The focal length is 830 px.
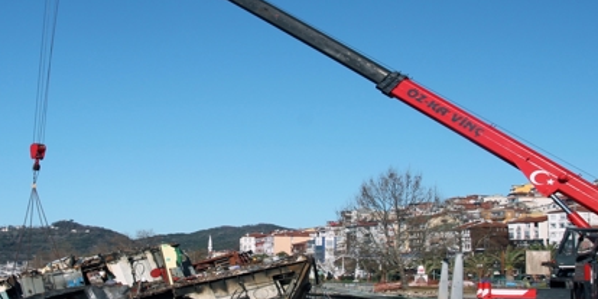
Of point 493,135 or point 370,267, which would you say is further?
point 370,267

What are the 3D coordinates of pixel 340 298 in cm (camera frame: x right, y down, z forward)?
(235, 859, 4818)

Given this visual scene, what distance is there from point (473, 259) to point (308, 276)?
46921mm

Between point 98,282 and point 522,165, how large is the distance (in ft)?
44.9

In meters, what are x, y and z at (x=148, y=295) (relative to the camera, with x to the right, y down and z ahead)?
(-4.33, 4.19, 23.53)

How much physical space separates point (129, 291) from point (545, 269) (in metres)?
25.8

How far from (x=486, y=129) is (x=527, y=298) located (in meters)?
5.44

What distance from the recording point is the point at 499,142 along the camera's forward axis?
2068cm

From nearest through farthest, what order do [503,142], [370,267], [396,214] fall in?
[503,142], [396,214], [370,267]

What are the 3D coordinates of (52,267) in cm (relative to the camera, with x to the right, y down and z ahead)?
(-826, 398, 2730)

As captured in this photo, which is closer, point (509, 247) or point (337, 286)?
point (337, 286)

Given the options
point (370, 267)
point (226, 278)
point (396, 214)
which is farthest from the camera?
point (370, 267)

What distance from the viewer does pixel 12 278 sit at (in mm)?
26840

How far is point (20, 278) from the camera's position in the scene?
2615 centimetres

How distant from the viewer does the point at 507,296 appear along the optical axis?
22938 millimetres

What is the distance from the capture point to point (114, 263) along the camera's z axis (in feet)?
88.5

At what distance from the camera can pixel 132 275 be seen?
2686 cm

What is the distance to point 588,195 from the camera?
20039mm

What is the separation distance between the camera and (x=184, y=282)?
2407 centimetres

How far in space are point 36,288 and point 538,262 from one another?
769 inches

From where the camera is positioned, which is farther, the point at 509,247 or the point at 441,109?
the point at 509,247

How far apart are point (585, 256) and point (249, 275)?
945 centimetres

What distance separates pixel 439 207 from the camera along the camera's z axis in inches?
2575
